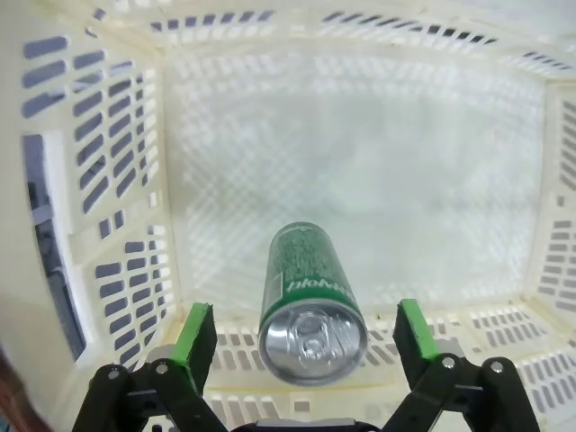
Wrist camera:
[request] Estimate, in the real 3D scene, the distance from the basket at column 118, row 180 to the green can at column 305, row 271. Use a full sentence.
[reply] The 3D distance between the basket at column 118, row 180 and the green can at column 305, row 271 comes to 4.7 in.
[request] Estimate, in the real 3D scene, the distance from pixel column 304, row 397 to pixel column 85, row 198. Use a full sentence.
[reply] The 3D distance between pixel column 304, row 397 and pixel column 85, row 198 comes to 6.9 in.
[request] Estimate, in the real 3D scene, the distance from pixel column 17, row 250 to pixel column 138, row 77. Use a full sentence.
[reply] The 3D distance between pixel column 17, row 250 and pixel column 138, row 77 comes to 5.8 in.
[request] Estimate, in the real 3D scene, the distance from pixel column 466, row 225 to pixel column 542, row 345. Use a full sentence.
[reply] The 3D distance between pixel column 466, row 225 and pixel column 542, row 345 comes to 5.3 in.
